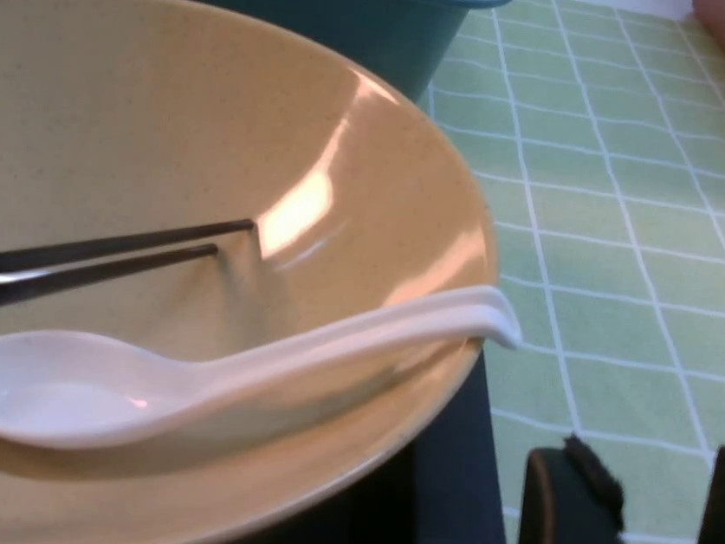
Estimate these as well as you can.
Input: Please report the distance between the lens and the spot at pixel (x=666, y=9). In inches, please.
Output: 22.9 inches
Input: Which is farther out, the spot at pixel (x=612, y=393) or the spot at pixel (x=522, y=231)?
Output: the spot at pixel (x=522, y=231)
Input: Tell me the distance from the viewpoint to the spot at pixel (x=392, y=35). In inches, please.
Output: 13.6 inches
